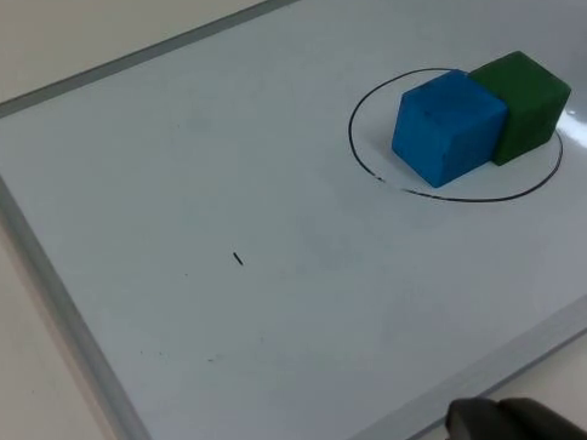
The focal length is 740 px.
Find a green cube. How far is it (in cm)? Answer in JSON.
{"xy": [529, 102], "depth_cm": 49.0}
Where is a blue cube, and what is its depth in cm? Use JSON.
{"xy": [445, 127], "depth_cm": 47.9}
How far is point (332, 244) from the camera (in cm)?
48.7
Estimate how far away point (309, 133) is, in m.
0.557
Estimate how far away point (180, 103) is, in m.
0.591
